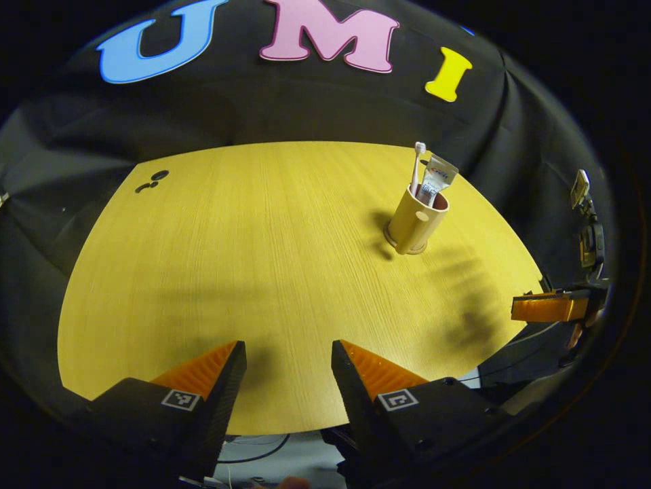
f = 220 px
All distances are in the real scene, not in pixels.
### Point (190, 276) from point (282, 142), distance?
about 52.0 cm

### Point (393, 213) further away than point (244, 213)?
yes

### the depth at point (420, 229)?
about 27.9 cm

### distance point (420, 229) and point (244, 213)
about 28.0 cm

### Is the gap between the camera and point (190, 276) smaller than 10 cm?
no

